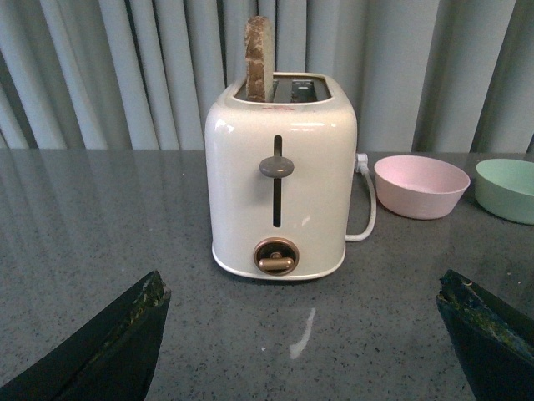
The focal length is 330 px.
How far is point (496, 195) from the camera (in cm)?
40.4
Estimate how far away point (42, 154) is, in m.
0.607
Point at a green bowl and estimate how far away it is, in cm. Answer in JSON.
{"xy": [512, 206], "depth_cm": 39.7}
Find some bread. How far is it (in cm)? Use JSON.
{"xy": [259, 32], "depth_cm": 29.0}
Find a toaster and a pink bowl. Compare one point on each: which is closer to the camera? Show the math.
Toaster: at (280, 156), depth ≈ 24.1 cm
Pink bowl: at (420, 183), depth ≈ 48.2 cm
Compare the depths: 24.1 < 48.2
Closer: toaster
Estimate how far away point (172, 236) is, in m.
0.382
